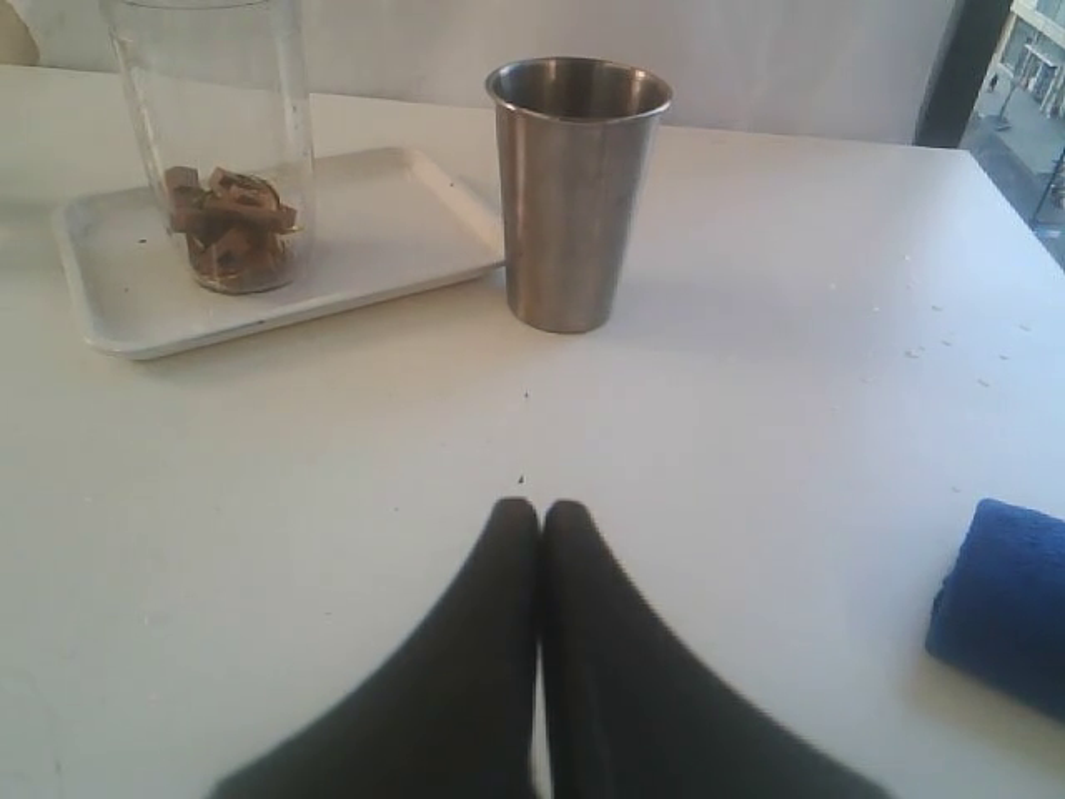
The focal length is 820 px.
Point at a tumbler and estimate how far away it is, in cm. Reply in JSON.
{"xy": [574, 190], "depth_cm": 38.3}
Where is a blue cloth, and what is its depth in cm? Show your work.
Position in the image: (1002, 605)
Edge pixels: (995, 501), (995, 688)
Size in pixels = 688 - 501 = 187 px
Actual size ≈ 6.3 cm
Depth = focal length × actual size / size in pixels = 820 × 6.3 / 187 = 27.6 cm
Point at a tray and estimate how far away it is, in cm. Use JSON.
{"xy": [391, 225], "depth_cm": 55.2}
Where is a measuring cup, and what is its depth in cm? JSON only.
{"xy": [218, 140], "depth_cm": 39.9}
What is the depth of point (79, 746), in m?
0.26
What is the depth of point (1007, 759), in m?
0.27
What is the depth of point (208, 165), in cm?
40.8
